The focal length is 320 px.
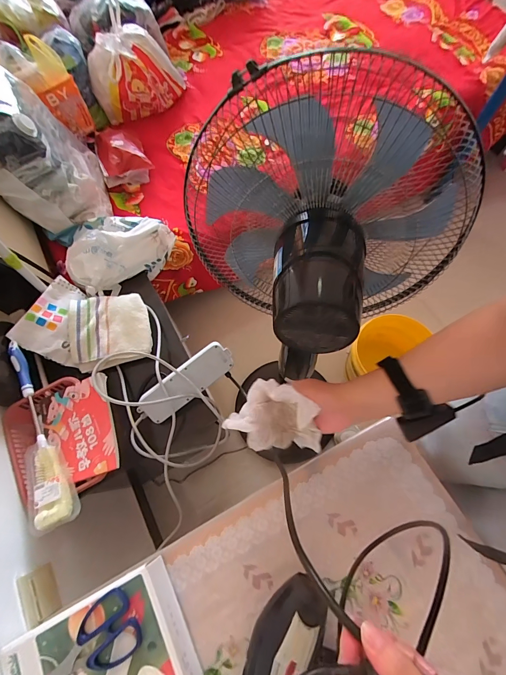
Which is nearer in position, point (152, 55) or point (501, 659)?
point (501, 659)

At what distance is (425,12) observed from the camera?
4.167 ft

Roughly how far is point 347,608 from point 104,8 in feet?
5.373

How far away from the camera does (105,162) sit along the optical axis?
1.018 metres

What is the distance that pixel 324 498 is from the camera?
21.65 inches

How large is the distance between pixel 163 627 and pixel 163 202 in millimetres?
1076

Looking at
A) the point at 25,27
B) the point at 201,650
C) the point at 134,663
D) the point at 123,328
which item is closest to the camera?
the point at 134,663

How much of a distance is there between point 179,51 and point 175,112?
29.7 centimetres

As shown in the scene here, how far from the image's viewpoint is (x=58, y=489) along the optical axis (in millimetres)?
589

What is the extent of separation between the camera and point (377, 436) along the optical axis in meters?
0.575

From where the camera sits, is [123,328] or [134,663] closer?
[134,663]

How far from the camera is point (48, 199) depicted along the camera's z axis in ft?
2.773

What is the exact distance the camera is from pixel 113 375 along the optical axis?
2.595 ft

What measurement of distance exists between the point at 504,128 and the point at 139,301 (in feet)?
5.188

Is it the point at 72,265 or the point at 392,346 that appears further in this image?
the point at 392,346

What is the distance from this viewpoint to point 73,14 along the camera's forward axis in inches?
41.50

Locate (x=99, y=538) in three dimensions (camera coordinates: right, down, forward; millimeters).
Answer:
(-422, 553, 889)

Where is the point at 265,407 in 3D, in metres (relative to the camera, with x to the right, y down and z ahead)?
(0.018, 0.101, 0.466)

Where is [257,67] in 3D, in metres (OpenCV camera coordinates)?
(0.004, -0.266, 0.318)

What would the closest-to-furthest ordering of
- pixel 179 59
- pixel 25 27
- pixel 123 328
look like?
1. pixel 123 328
2. pixel 25 27
3. pixel 179 59

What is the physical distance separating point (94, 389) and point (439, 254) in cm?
66.2

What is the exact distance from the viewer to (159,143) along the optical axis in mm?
1145

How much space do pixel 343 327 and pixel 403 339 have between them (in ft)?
2.937
